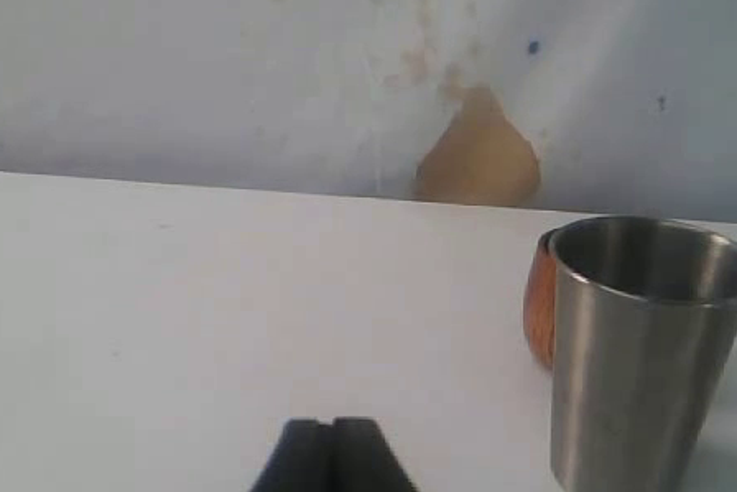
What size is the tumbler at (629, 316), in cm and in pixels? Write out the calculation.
Real span ~ 13.3 cm
Endpoints: (557, 481), (671, 221)
Span in the image = sqrt((671 - 557)**2 + (481 - 221)**2) = 284 px
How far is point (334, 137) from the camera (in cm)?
72.5
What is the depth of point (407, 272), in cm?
59.2
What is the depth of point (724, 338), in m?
0.32
